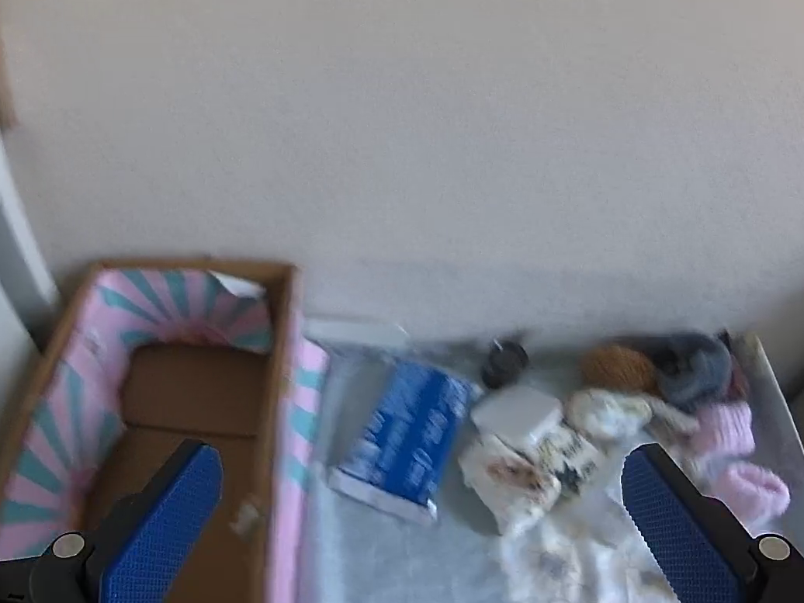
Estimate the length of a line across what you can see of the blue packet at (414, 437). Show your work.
Real size ≈ 6.7 cm
Endpoints: (372, 413), (448, 458)
Apparent size = √((448 - 372)² + (458 - 413)²) = 88 px
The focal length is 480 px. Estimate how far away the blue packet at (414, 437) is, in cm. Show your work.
Depth = focal length × real size / apparent size = 480 × 6.7 / 88 = 36.5 cm
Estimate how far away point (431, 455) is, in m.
0.35
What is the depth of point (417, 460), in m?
0.34
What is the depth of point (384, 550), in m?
0.31
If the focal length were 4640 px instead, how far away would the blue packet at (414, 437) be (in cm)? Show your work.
Depth = focal length × real size / apparent size = 4640 × 6.7 / 88 = 353.3 cm
